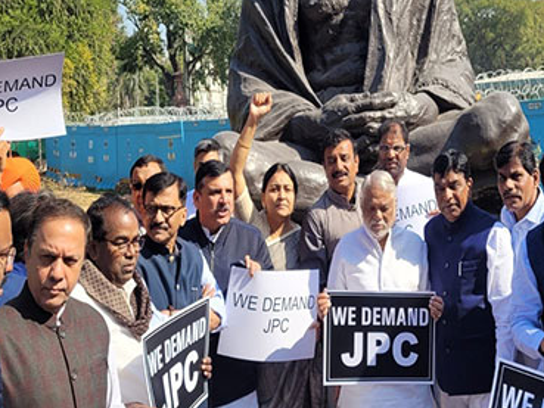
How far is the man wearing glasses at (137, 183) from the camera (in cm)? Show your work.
Endpoints: (162, 160), (138, 219)
True size ≈ 32.6 cm
Size in pixels = √((162 - 138)² + (219 - 160)²) = 64 px
Focal length ≈ 790 px
Distance from the camera = focal length × true size / size in pixels = 790 × 32.6 / 64 = 402.4 cm
